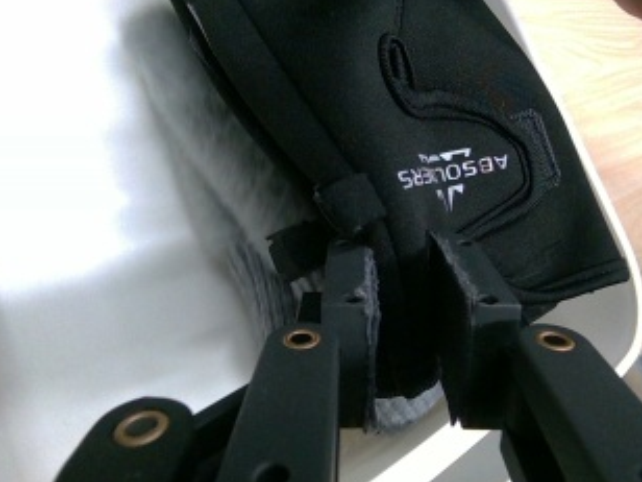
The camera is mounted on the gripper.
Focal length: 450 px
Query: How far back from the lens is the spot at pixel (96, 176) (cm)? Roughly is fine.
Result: 18 cm
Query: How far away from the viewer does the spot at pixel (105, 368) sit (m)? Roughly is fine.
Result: 0.16 m
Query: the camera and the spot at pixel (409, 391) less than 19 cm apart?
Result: yes
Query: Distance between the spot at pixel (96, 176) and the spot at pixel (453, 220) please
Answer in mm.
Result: 141 mm
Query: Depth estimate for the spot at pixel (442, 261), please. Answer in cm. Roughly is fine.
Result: 9 cm
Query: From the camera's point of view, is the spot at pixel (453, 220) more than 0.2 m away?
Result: no
